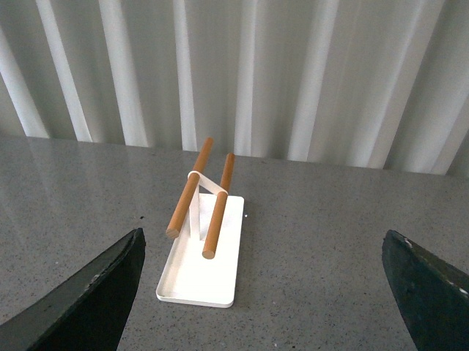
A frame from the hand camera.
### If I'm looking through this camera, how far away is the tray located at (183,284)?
40.8 centimetres.

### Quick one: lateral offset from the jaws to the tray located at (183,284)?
8.0 centimetres to the left.

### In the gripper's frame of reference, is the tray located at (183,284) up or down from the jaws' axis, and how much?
26.2 centimetres down.

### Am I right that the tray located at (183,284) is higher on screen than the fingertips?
No.

